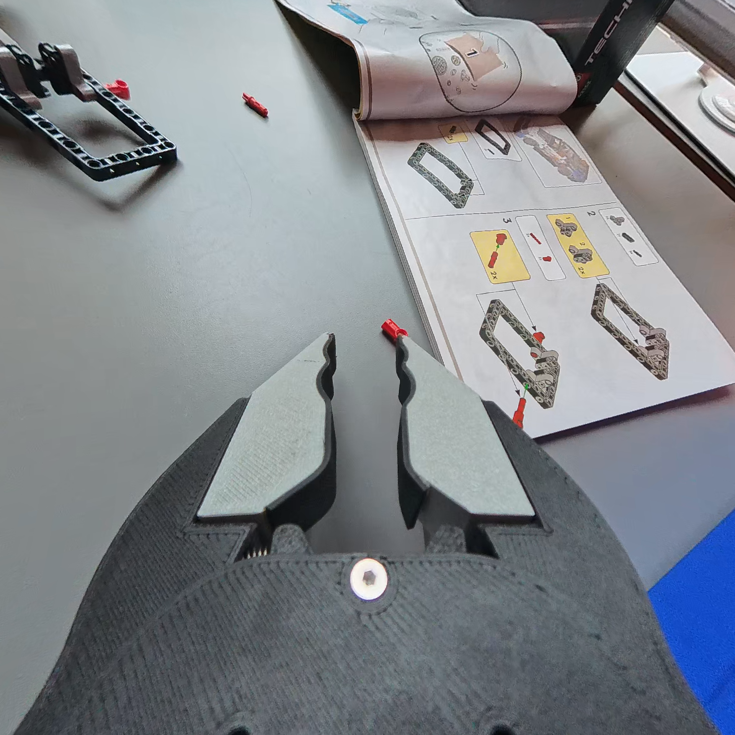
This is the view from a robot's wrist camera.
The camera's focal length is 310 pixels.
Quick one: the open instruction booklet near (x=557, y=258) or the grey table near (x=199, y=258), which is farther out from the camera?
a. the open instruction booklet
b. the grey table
a.
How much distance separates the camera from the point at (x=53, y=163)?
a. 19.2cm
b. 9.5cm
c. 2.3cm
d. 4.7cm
a.
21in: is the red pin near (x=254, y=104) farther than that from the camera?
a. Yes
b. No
b.
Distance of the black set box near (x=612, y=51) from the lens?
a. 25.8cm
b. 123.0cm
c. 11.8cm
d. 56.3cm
a.
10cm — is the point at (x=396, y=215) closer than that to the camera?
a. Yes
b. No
b.
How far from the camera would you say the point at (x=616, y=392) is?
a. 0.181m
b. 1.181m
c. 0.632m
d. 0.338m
a.
